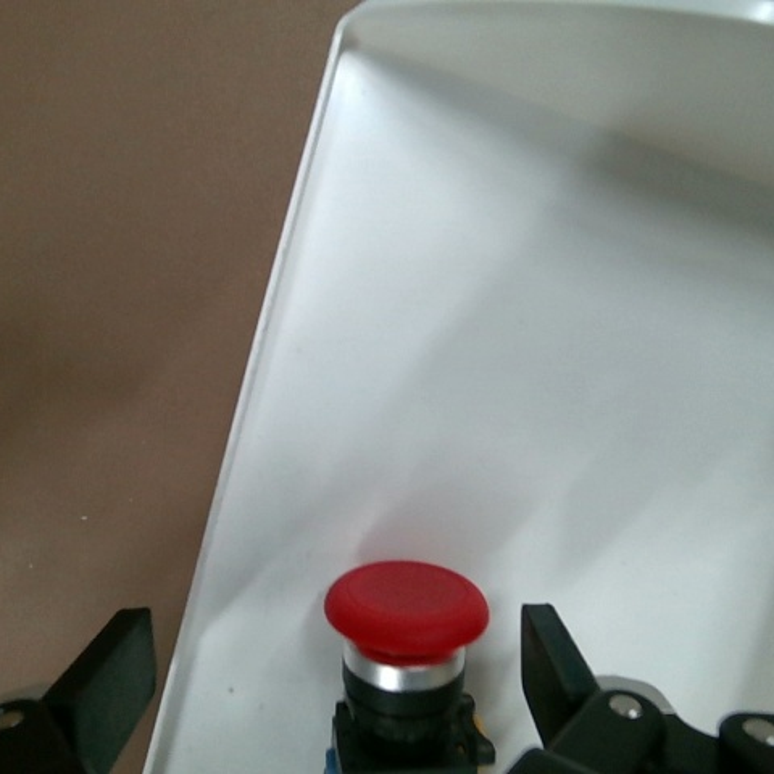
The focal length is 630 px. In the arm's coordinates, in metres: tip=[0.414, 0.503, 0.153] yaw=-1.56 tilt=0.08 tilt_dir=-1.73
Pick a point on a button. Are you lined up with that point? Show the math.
Button: at (407, 621)
Where the gripper would land: (336, 616)
Offset right in the image ≈ 0.015 m
Offset up in the image ≈ 0.013 m
Image right, in the arm's axes = (cos(yaw), sin(yaw)) = (cos(-1.56), sin(-1.56)) = (0.011, -1.000)
Image up, in the arm's axes = (-sin(yaw), cos(yaw)) = (1.000, 0.011)
Move = offset right · image right + offset up · image up = 0.015 · (0.011, -1.000) + 0.013 · (1.000, 0.011) = (0.013, -0.015) m
Goal = tip + move = (0.414, 0.503) + (0.013, -0.015) = (0.427, 0.488) m
Distance to move = √(0.013² + (-0.015)²) = 0.01985 m
Lined up (within 0.02 m)? 0.01985 < 0.02, so yes
